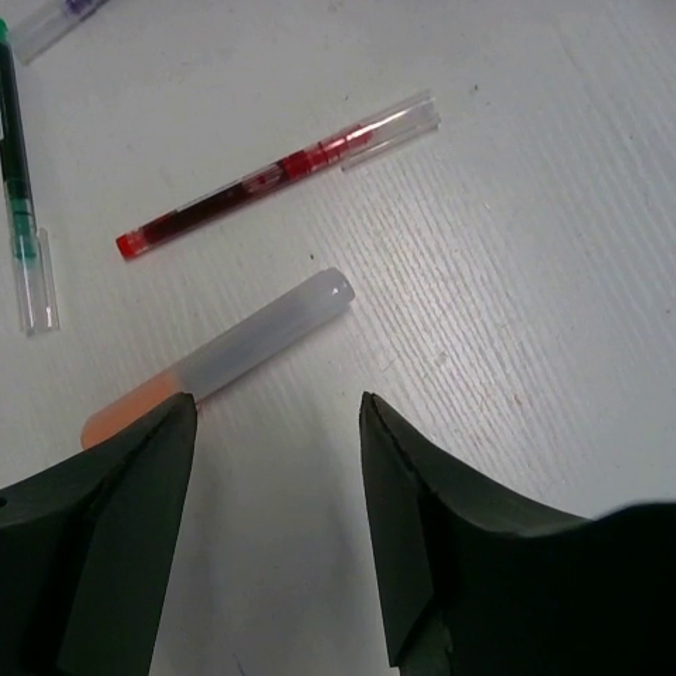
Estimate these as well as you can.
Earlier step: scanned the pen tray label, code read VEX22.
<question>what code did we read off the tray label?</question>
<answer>The tray label code was VEX22.</answer>
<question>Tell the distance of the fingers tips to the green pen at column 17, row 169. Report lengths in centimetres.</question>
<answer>16.9 cm</answer>
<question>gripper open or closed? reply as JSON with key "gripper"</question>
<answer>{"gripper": "open"}</answer>
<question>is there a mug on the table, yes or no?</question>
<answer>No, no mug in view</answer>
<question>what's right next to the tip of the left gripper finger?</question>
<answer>the orange and whitish pen-like tube</answer>
